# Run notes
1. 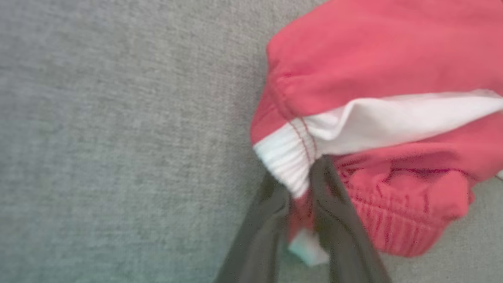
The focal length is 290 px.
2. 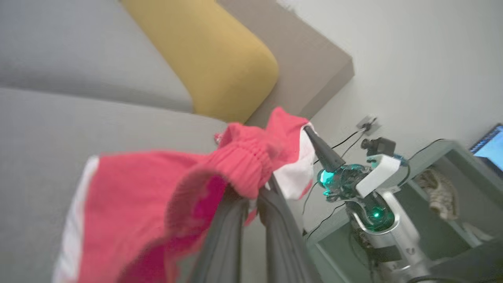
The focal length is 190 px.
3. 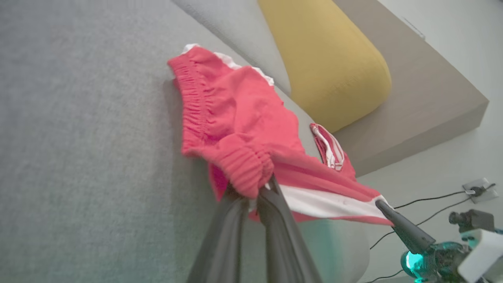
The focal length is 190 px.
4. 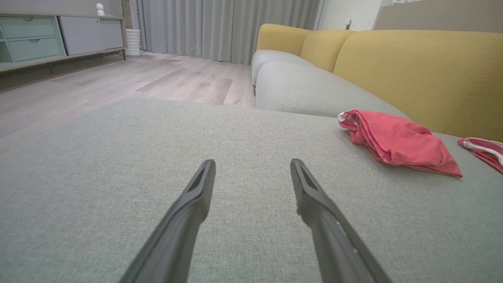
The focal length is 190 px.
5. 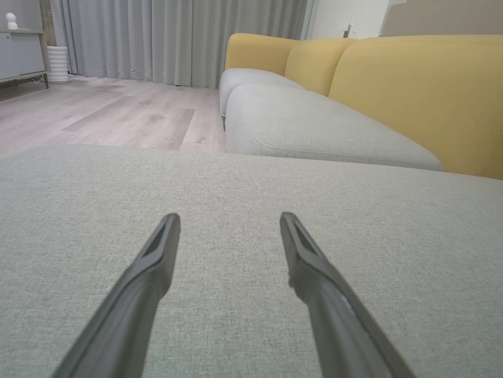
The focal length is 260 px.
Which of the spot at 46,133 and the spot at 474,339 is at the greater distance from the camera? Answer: The spot at 46,133.
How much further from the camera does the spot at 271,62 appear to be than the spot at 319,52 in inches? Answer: 30.4 inches.
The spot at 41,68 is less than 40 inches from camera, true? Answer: No.
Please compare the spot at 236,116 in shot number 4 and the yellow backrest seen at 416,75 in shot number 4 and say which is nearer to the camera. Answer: The spot at 236,116 in shot number 4.
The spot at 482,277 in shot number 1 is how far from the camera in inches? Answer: 6.5 inches.
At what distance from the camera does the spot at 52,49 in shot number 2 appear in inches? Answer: 18.0 inches.
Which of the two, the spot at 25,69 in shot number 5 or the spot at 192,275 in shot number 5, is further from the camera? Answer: The spot at 25,69 in shot number 5.
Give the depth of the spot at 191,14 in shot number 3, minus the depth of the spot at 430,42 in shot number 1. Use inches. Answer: 13.1 inches.
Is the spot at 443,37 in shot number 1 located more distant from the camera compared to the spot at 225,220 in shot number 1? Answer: Yes.
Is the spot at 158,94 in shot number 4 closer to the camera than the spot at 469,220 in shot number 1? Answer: No.
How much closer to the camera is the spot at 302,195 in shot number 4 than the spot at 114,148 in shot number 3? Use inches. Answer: 1.6 inches.
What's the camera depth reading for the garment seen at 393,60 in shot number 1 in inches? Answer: 4.3 inches.
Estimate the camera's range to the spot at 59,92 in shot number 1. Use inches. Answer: 3.2 inches.
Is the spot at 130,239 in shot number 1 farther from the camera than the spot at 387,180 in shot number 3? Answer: No.
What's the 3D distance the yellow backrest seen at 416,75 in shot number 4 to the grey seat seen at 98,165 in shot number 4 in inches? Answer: 42.4 inches.
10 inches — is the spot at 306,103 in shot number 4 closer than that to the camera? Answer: No.
